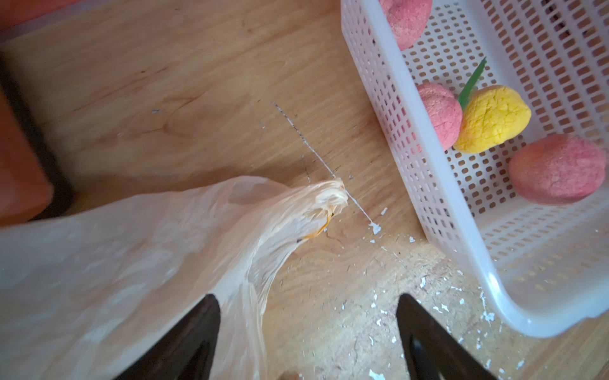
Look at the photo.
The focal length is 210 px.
Prompt: If I rotate the picture 270 degrees clockwise, is the gripper above or below the pink fuzzy peach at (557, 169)?
Response: below

Prompt: From the camera's view, which side of the pink fuzzy peach, left or right, is farther from the gripper?
Response: right

Prompt: If each half of the frame held a separate inventory, which half's inventory, right or left, would contain the yellow fruit at (495, 114)?
Response: right

